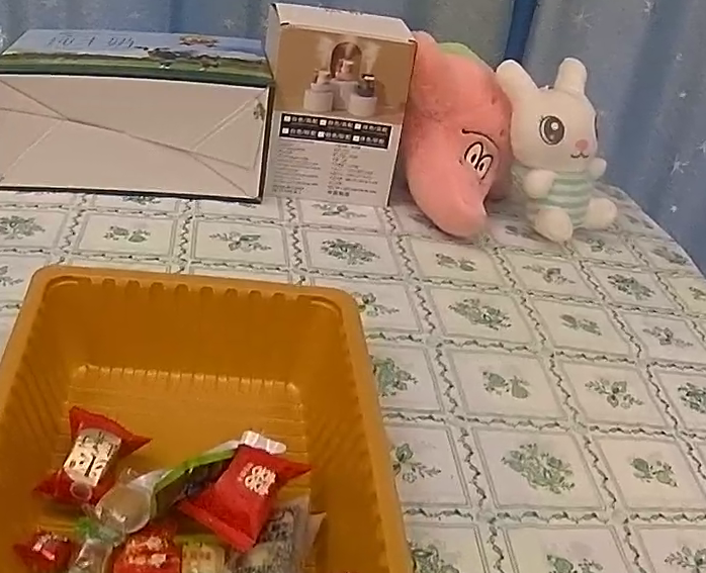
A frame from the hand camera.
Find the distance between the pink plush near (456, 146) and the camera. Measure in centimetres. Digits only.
78.3

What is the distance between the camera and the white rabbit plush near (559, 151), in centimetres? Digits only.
76.8

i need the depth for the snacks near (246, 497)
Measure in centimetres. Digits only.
37.5

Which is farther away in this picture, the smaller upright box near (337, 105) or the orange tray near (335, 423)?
smaller upright box

